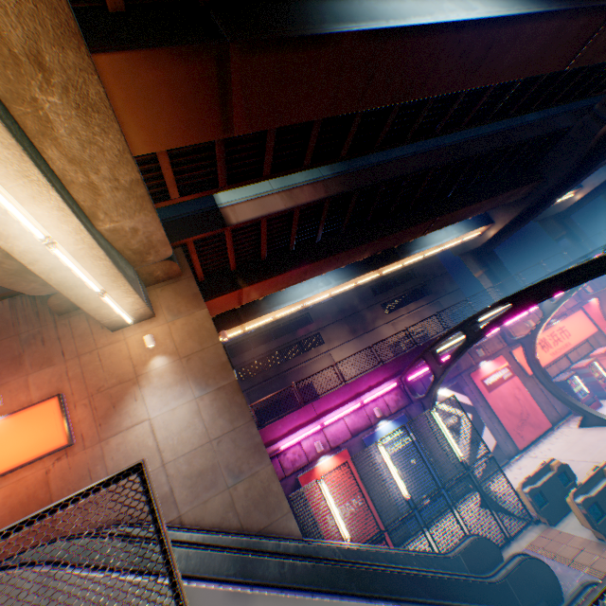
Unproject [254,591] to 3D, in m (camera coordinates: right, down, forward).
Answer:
(-0.85, 5.03, 5.29)

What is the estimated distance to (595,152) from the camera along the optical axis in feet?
71.3

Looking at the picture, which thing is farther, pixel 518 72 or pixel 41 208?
pixel 518 72

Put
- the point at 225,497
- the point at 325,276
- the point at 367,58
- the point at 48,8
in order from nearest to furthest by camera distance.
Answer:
the point at 48,8 → the point at 367,58 → the point at 225,497 → the point at 325,276

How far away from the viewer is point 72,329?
10688mm

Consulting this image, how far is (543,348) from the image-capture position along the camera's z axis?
59.4 ft

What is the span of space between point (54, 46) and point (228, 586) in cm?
904

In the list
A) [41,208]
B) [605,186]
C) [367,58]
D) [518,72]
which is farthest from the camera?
[605,186]

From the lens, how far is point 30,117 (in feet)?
16.1

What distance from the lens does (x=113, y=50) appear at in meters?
5.41

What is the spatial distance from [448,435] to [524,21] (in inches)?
534

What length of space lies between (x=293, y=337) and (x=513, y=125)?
28440 mm

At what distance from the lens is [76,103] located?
198 inches

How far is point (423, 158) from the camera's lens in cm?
1734

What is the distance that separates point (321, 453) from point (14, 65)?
49.9 ft

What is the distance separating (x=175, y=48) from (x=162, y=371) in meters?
9.05

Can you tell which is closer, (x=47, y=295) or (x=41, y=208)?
(x=41, y=208)

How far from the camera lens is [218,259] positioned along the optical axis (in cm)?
1575

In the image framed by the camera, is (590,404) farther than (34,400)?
Yes

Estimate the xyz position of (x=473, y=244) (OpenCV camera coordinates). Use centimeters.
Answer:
(1779, -606, 3153)

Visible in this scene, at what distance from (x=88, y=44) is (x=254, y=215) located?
873 cm

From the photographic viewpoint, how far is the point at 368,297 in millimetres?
41906

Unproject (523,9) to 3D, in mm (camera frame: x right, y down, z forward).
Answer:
(6443, -8576, 8867)
